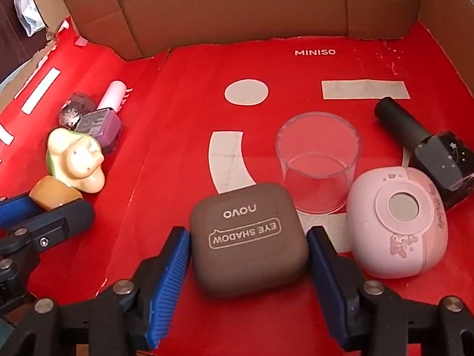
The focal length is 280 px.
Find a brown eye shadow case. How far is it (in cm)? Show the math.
Position in the image: (249, 238)
Edges: (191, 256), (302, 226)
Size in pixels = √((302 − 191)² + (256 − 226)²) = 115 px
Physical size ≈ 4.7 cm
Distance from the camera = focal length × physical size ÷ size in pixels = 280 × 4.7 ÷ 115 = 11.4 cm
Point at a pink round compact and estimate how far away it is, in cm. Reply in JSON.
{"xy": [398, 224], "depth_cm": 9.9}
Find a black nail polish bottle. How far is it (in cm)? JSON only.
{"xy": [432, 150], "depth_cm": 12.2}
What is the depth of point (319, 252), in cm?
9.8
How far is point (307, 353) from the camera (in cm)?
9.3
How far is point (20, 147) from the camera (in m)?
0.19
